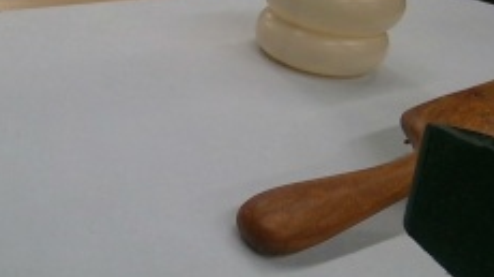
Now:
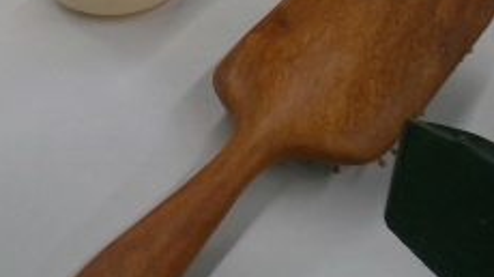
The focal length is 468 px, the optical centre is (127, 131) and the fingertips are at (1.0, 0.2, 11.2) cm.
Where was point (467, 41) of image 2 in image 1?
out of view
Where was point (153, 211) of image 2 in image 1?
[335, 175]
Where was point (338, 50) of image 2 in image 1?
out of view
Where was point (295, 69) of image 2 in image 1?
[486, 121]
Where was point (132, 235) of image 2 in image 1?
[315, 181]
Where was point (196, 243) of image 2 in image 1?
[370, 208]
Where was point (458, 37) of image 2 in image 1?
out of view
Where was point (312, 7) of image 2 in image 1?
out of view
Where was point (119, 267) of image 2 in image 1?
[303, 193]
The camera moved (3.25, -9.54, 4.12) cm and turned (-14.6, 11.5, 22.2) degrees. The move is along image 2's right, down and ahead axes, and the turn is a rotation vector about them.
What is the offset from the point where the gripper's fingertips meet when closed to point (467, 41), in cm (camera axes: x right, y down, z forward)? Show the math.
In image 1: out of view, so can't triangulate
Depth by eye ≈ 20.2 cm
Right of the camera ≈ 14.9 cm
Down from the camera ≈ -3.9 cm
From the fingertips = (right, down, depth) − fingertips = (14.9, -3.9, 20.2) − (1.0, 0.2, 11.2) = (13.9, -4.1, 9.0) cm
Between the fingers? no
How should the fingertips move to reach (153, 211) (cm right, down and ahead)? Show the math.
In image 1: (335, 175)
Lens distortion: small
Without the rotation = (335, 175) rotated by (14.6, -11.5, -22.2) degrees = (215, -3)
Parallax in y = -3 − 211 = -214 px
Pixels from centre = -3 − 131 = -134 px
Depth = (focal length × move down − pixels from centre × move ahead) / parallax = (468 × (-9.54) − (-134) × 4.12) / (-214) = (-4464.72 − (-552.08)) / (-214) = -3912.64 / (-214) = 18.3 cm
Right of the camera = (x − centre x) × depth / focal length = (153 − 127) × 18.3 / 468 = 1.0 cm
Down from the camera = (y − centre y) × depth / focal length = (211 − 131) × 18.3 / 468 = 3.1 cm
From the fingertips = (right, down, depth) − fingertips = (1.0, 3.1, 18.3) − (1.0, 0.2, 11.2) = (0.0, 2.9, 7.1) cm
Between the fingers? no
